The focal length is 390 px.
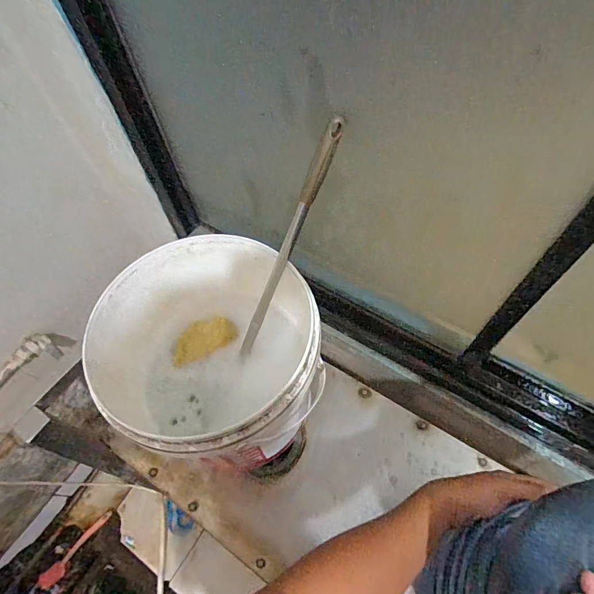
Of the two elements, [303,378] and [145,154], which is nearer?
[303,378]

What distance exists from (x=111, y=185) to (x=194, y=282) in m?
0.639

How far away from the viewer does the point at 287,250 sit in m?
0.537

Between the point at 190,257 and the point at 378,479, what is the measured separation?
49.5 centimetres

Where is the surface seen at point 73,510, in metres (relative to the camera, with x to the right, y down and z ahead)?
(-0.753, 0.720, 1.307)

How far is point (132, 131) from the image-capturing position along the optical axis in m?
0.734

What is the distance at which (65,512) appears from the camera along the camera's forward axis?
1288 millimetres

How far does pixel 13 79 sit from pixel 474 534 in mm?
1086

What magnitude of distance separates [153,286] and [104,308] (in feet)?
0.266

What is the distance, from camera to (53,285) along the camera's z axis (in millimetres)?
1049

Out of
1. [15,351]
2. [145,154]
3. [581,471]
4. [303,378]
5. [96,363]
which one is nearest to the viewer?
[303,378]

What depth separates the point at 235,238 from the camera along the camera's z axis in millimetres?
605

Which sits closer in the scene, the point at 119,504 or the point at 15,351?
the point at 15,351

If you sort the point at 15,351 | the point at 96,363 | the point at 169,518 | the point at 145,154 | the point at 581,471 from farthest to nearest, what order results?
the point at 169,518 → the point at 15,351 → the point at 145,154 → the point at 581,471 → the point at 96,363

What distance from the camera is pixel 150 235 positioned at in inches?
50.30

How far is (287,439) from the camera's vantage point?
2.223 ft

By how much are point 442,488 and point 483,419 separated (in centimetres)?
33.3

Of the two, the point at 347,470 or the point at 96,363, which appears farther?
the point at 347,470

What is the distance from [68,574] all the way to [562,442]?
58.58 inches

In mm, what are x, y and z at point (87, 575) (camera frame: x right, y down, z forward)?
(-688, 912, 1271)

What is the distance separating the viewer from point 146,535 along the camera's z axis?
48.53 inches

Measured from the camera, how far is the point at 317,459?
0.699 meters

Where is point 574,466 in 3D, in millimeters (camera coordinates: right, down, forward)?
(478, 293, 669)
